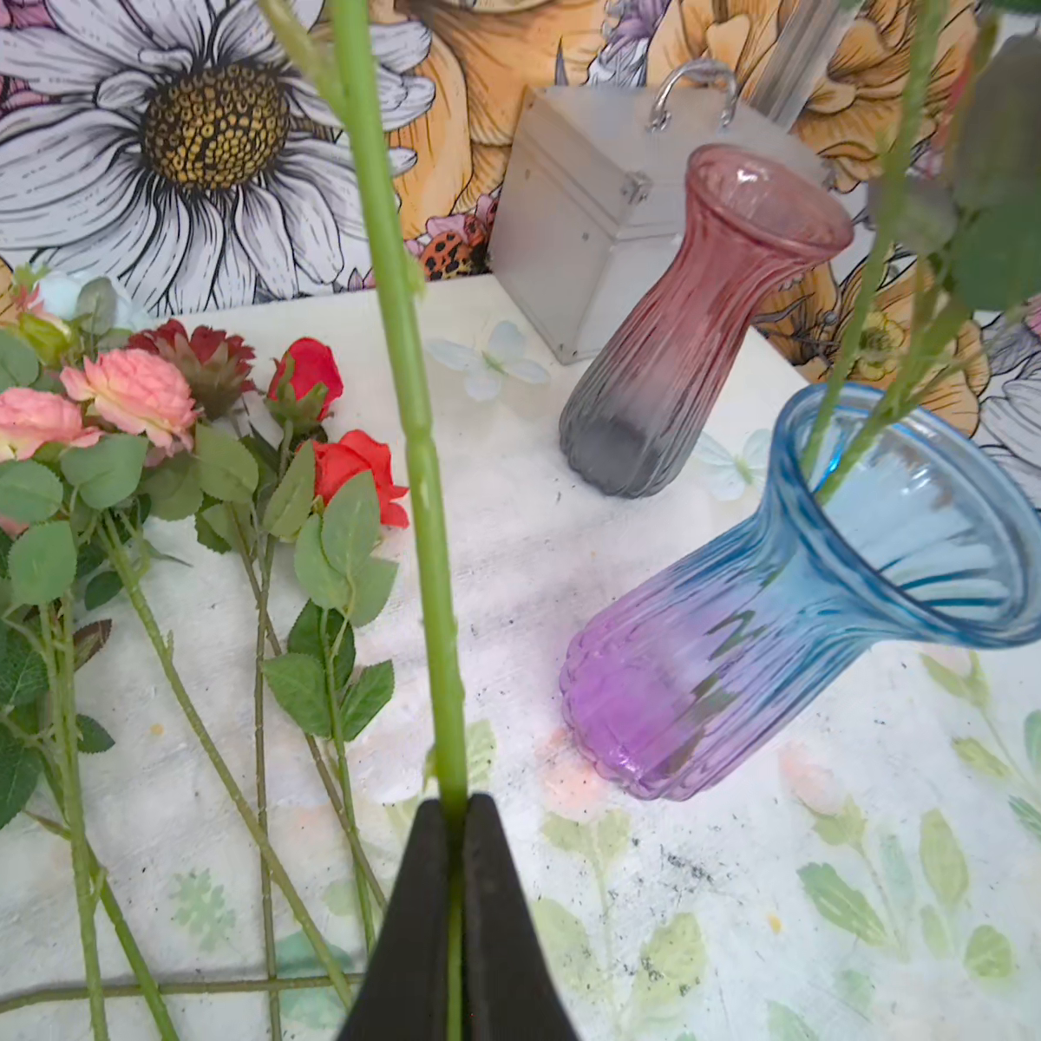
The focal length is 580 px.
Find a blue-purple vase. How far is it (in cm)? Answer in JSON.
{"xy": [728, 666], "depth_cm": 25.2}
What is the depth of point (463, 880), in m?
0.076
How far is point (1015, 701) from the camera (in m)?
0.439
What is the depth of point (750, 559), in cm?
23.5
